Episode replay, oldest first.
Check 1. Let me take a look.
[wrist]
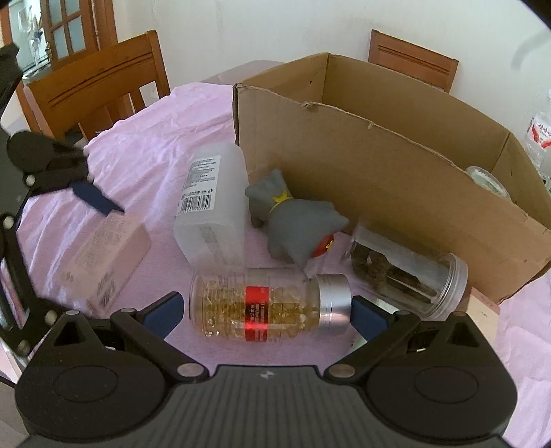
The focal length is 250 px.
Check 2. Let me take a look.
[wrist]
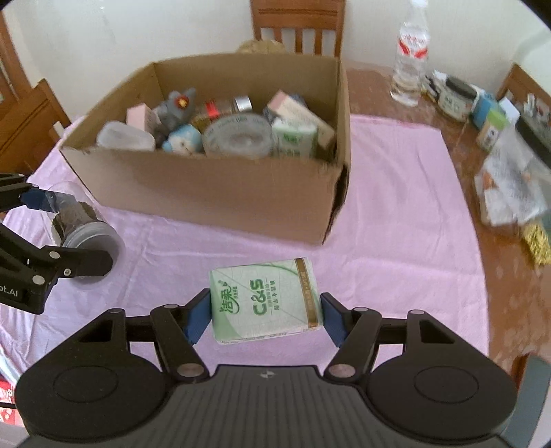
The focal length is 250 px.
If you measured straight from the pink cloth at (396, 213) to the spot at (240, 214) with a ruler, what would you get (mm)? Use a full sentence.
The pink cloth at (396, 213) and the spot at (240, 214) are 169mm apart.
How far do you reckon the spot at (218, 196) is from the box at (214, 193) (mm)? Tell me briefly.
The spot at (218, 196) and the box at (214, 193) are 5mm apart.
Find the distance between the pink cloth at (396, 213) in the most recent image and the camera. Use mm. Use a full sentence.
The pink cloth at (396, 213) in the most recent image has a depth from the camera of 255mm.
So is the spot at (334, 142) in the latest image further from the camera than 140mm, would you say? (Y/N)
Y.
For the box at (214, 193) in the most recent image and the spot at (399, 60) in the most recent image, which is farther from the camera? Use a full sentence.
In terms of distance to the camera, between the box at (214, 193) in the most recent image and the spot at (399, 60) in the most recent image the larger belongs to the spot at (399, 60) in the most recent image.
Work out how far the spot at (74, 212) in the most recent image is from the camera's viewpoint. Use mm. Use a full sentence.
The distance from the camera to the spot at (74, 212) in the most recent image is 148mm.
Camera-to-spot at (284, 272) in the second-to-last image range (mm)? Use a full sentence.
Along the camera's viewing axis, the spot at (284, 272) in the second-to-last image is 150mm out.
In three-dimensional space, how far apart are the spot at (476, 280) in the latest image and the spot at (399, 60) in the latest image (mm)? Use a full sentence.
The segment joining the spot at (476, 280) in the latest image and the spot at (399, 60) in the latest image has a length of 381mm.
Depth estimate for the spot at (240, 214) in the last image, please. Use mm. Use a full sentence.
The camera is separated from the spot at (240, 214) in the last image by 220mm.
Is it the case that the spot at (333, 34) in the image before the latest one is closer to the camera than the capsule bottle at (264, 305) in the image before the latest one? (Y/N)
N.
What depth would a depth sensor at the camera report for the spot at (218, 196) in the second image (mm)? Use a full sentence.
The camera's distance to the spot at (218, 196) in the second image comes out to 202mm.
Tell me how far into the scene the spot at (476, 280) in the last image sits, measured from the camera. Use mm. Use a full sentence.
The spot at (476, 280) in the last image is at a depth of 206mm.
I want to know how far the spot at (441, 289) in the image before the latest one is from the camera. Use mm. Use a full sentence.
The spot at (441, 289) in the image before the latest one has a depth from the camera of 138mm.
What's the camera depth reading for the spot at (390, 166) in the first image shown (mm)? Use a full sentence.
The camera sees the spot at (390, 166) in the first image shown at a depth of 144mm.
